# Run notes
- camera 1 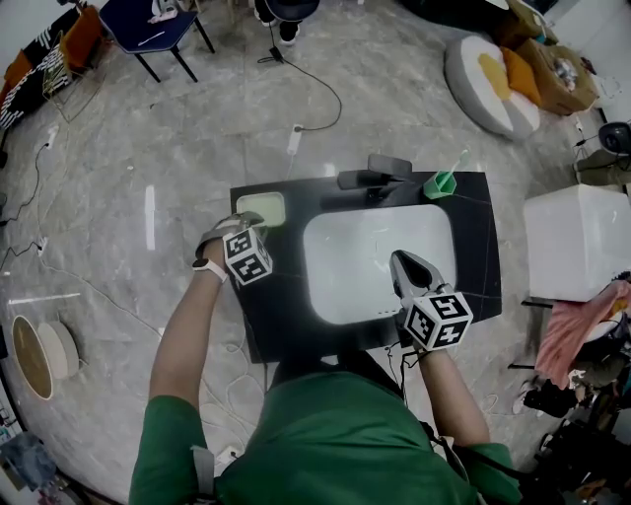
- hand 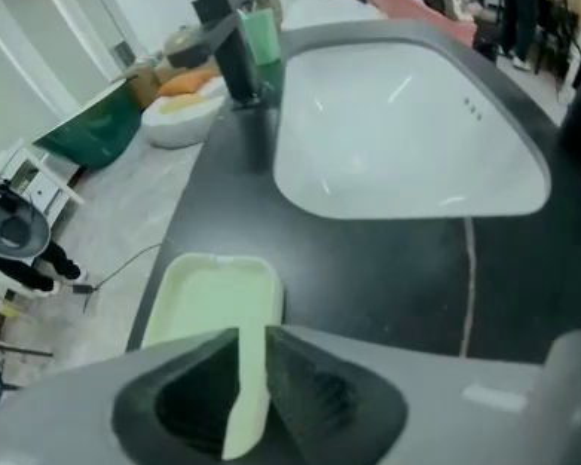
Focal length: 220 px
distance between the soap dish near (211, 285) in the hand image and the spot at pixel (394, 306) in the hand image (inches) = 5
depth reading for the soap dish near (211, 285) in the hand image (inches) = 6
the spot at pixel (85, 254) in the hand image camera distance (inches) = 45
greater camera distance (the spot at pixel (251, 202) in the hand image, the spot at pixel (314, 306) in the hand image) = spot at pixel (251, 202) in the hand image
